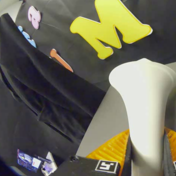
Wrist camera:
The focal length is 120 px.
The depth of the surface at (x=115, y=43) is 51.3 centimetres.
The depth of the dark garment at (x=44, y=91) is 28.8 centimetres.
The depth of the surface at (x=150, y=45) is 44.5 centimetres.
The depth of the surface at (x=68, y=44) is 65.8 centimetres.
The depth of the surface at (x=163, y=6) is 29.3 centimetres.
